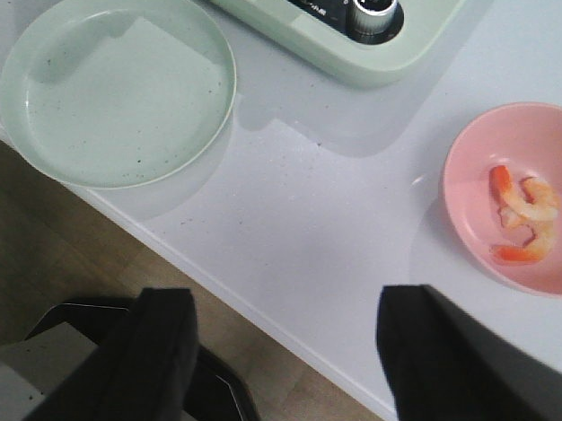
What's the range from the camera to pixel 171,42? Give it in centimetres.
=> 37.8 cm.
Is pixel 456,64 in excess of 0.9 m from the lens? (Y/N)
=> N.
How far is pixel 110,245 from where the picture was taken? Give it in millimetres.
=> 1107 mm.
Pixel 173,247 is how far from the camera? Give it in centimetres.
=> 33.5 cm.
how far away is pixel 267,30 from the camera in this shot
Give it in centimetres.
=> 34.7 cm.
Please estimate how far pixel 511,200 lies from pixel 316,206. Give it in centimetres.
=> 14.3 cm.
